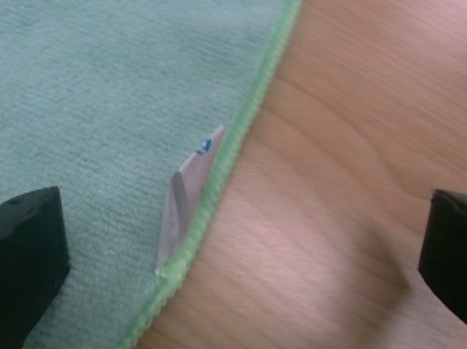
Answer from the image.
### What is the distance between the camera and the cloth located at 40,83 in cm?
11

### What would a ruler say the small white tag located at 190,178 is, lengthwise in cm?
4

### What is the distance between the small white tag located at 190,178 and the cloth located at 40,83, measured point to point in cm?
5

